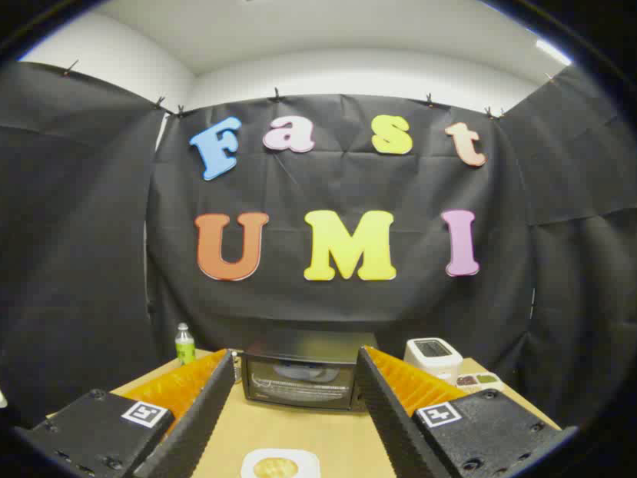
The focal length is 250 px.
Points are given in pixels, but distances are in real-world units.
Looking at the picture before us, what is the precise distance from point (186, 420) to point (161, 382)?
0.03 meters

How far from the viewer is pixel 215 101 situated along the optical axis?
121.5 cm

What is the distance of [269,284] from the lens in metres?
0.92

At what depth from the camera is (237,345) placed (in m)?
0.86

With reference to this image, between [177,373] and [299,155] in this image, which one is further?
[299,155]

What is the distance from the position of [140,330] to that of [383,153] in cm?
139.3

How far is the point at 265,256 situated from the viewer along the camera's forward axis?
0.95 meters

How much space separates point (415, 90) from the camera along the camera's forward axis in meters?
1.13

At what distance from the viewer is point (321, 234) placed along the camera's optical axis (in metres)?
0.97

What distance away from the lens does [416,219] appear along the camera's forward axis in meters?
0.97

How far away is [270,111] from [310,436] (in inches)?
57.72

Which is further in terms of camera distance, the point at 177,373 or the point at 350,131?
the point at 350,131

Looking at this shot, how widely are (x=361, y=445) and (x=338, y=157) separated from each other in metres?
1.14

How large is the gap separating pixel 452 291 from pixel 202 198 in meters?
1.14

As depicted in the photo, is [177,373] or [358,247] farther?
[358,247]

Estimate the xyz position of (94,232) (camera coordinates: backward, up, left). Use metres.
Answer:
(-0.674, 0.057, 0.844)

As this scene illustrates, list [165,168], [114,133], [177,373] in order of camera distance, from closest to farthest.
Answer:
[177,373] → [114,133] → [165,168]

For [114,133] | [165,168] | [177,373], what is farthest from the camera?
[165,168]

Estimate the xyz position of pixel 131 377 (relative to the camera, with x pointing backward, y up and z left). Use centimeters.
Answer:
(-68.3, -66.1, 79.4)

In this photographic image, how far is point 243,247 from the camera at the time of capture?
0.96 metres

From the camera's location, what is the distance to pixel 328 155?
105.2cm

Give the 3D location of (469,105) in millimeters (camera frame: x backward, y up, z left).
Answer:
(-1088, 938, -915)

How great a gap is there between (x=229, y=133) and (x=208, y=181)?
0.32 m
